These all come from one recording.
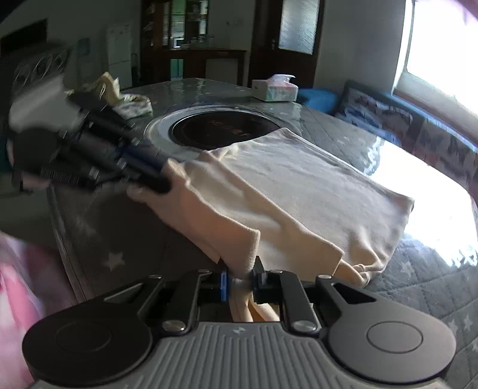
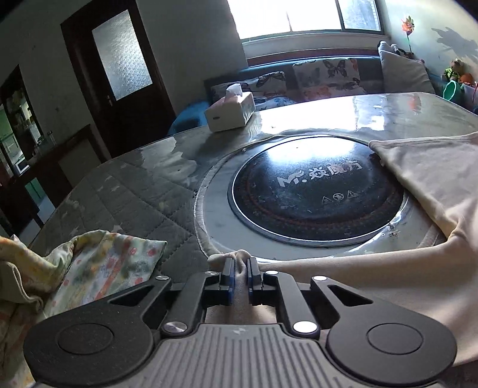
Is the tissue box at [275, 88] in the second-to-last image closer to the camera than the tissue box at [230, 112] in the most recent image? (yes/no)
no
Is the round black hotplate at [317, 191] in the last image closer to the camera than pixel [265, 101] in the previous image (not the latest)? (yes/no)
yes
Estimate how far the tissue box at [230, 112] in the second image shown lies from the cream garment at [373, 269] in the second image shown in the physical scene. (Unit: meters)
0.410 m
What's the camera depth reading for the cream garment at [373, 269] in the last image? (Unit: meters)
0.132 m
